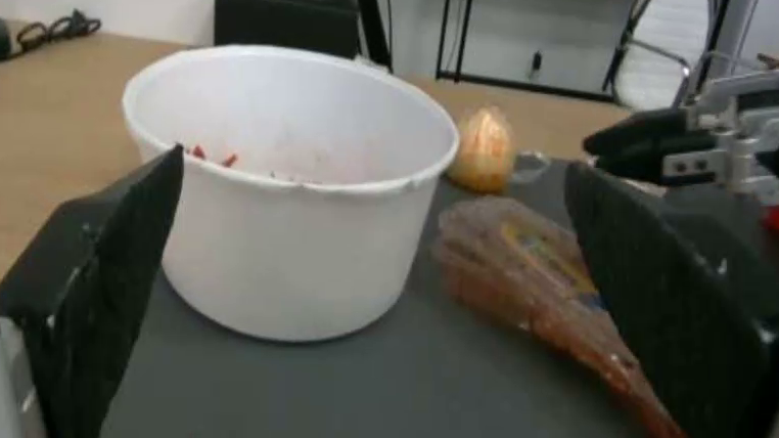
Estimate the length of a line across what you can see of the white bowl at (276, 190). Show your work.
True span: about 22.1 cm
Endpoints: (249, 335), (303, 50)
Span in the image = sqrt((303 - 249)^2 + (335 - 50)^2) = 290 px
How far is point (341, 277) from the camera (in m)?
0.291
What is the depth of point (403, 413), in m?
0.280
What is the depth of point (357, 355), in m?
0.310
